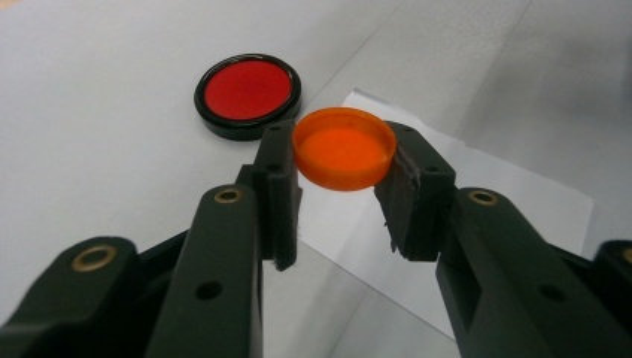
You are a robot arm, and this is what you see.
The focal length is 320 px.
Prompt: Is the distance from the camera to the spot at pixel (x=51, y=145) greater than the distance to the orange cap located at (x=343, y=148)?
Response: yes

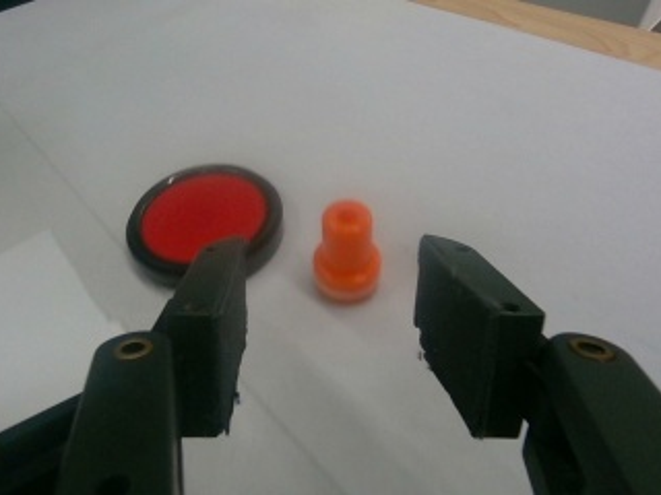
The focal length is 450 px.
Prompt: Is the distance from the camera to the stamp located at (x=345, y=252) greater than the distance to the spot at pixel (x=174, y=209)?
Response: no

